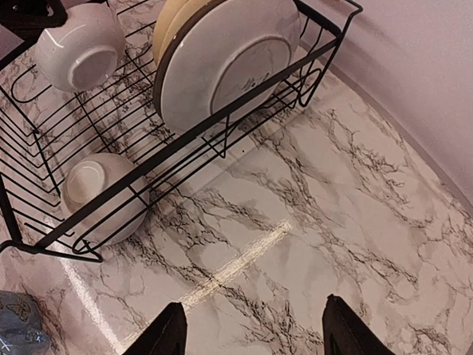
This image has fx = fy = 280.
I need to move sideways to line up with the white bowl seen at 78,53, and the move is 6.7 in to the left.
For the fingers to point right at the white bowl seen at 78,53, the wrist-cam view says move up.
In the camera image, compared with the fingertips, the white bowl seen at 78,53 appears higher.
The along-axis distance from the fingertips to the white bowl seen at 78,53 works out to 7.3 in.
